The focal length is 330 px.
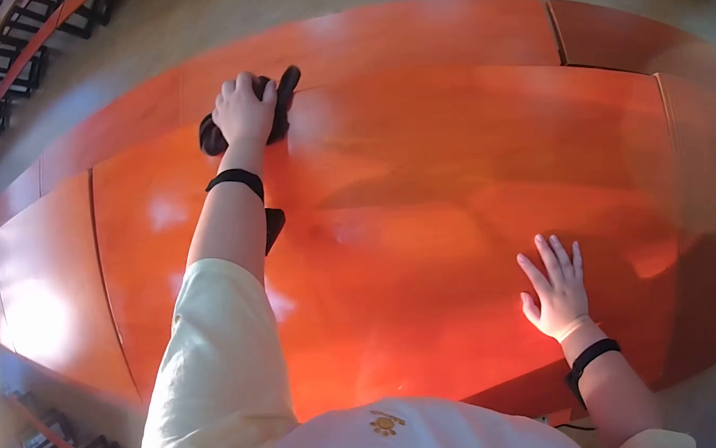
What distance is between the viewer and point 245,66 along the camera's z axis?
84.9 centimetres

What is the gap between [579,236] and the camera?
16.36 inches

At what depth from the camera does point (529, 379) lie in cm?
52.7

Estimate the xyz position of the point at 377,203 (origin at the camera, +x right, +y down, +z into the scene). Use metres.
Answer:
(0.028, -0.028, 0.461)

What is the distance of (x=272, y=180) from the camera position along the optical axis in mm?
491

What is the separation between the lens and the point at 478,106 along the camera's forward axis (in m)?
0.45

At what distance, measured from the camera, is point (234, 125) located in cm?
43.1

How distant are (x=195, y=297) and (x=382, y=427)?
196mm

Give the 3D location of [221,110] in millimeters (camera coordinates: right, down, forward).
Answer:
(-207, -174, 445)

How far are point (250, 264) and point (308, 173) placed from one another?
17.7cm

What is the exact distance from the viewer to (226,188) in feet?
1.19

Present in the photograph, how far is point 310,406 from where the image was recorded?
50.6cm

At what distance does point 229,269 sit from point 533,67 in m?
0.57

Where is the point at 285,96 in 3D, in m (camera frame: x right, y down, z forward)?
(-0.113, -0.198, 0.471)

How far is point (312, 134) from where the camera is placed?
492 mm
